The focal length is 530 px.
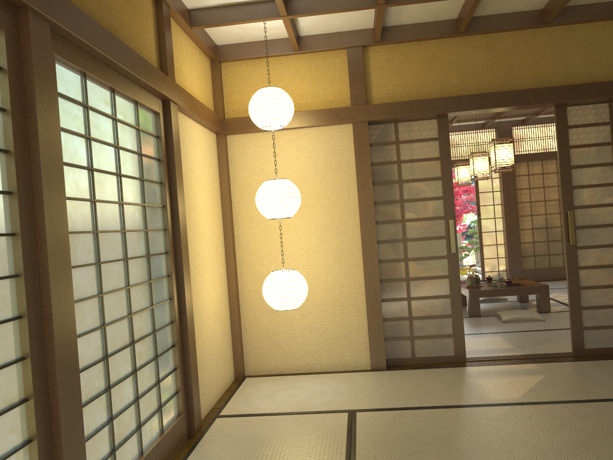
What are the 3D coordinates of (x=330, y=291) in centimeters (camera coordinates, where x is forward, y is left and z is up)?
(483, -22, -56)

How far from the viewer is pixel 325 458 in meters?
3.01

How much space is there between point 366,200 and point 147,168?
214 cm

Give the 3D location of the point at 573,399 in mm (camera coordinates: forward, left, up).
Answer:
(3646, -1831, -1161)

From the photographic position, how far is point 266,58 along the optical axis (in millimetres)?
4866

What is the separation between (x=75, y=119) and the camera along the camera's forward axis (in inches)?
95.4

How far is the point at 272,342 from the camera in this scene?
489 centimetres

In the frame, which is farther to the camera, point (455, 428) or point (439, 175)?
point (439, 175)

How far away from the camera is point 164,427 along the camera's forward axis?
3.17m

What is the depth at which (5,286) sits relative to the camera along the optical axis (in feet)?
6.11

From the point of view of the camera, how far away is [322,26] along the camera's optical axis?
4.56m

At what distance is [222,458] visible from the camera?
3.12 m

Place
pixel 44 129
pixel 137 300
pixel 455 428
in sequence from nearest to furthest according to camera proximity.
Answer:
pixel 44 129 < pixel 137 300 < pixel 455 428

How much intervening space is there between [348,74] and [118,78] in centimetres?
242

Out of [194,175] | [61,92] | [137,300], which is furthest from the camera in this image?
[194,175]

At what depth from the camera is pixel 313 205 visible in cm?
484

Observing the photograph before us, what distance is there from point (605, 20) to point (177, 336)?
171 inches

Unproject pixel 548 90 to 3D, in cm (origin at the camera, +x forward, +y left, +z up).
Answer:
(456, -207, 119)

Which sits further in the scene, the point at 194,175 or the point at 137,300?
the point at 194,175

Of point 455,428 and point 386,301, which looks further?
point 386,301

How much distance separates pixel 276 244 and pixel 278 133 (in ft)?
3.31

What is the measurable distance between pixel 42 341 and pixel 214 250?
2.51 m

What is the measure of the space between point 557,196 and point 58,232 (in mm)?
9516
